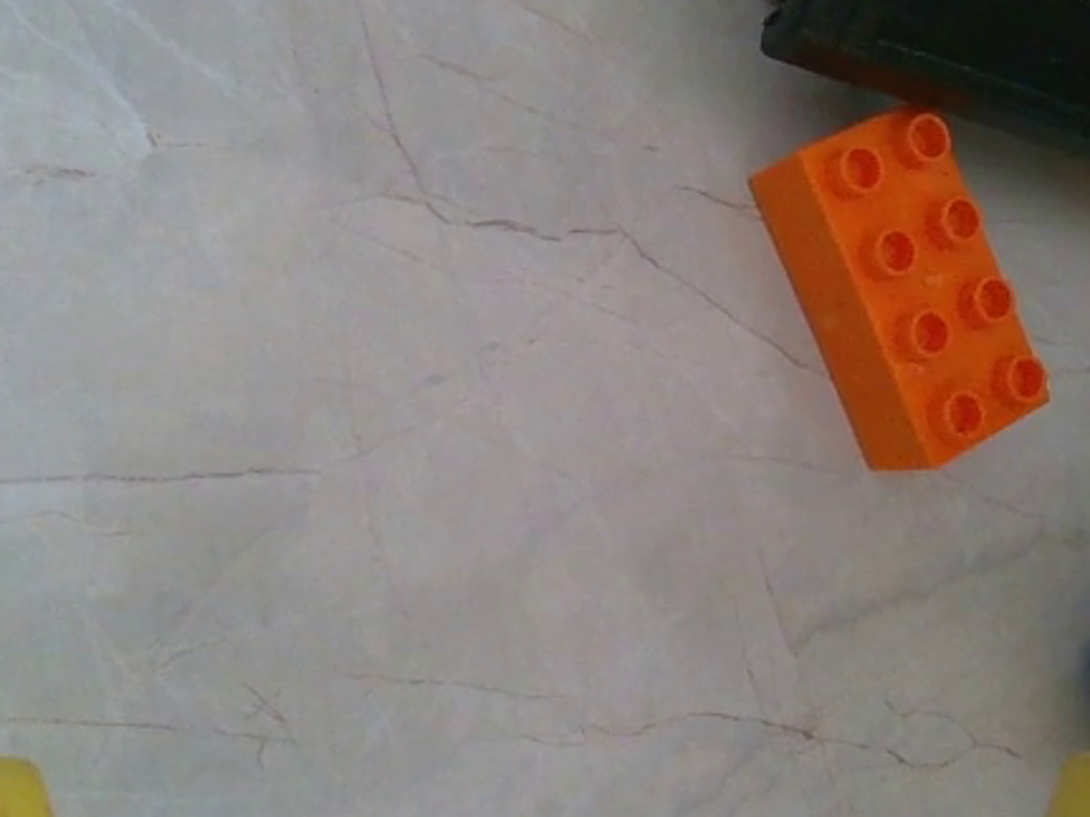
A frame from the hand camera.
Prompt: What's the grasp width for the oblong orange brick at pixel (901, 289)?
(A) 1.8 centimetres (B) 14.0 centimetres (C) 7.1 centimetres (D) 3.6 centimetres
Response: D

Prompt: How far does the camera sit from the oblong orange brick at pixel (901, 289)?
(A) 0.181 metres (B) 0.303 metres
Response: A

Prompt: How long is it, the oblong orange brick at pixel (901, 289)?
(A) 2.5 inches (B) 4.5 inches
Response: A

